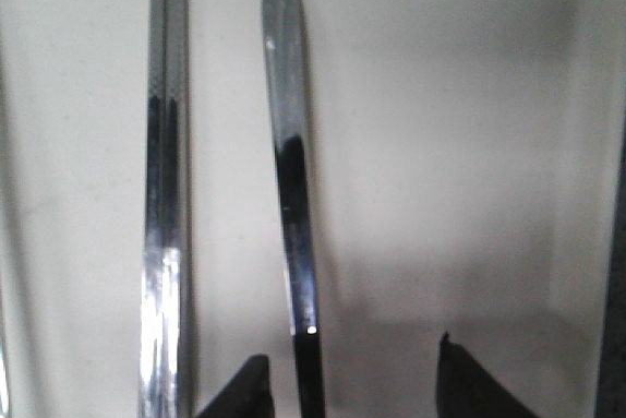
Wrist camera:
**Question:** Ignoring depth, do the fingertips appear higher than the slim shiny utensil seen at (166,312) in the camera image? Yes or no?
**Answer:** No.

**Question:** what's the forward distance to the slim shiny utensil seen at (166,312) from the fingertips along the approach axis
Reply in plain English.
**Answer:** The slim shiny utensil seen at (166,312) is 2.4 cm ahead.

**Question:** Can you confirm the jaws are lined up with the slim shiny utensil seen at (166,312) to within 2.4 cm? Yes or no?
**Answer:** No

